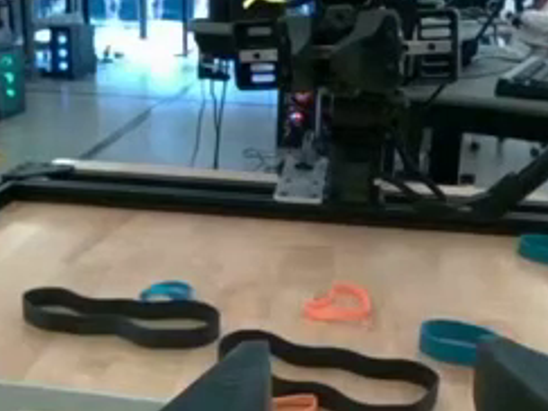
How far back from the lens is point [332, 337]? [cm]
51.5

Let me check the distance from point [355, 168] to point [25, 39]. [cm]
478.1

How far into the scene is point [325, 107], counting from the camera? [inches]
29.6

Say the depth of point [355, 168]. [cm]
76.2

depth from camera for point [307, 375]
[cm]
46.3

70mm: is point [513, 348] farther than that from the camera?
yes

